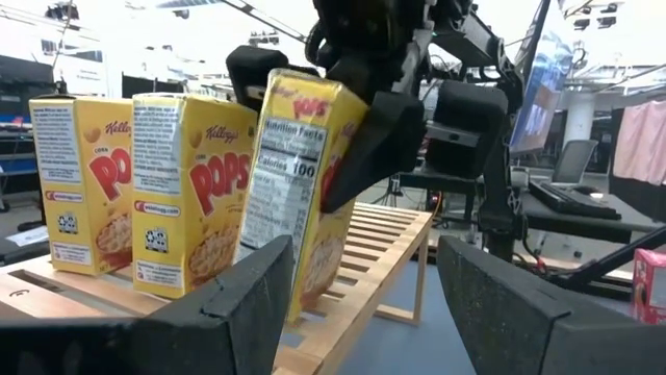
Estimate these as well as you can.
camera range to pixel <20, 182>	378.0 cm
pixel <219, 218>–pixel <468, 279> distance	17.0 cm
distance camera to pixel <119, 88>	499.3 cm
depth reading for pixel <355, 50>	21.9 cm
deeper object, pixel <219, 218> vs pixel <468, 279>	pixel <219, 218>
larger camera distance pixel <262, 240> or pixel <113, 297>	pixel <113, 297>
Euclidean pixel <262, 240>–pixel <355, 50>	13.7 cm
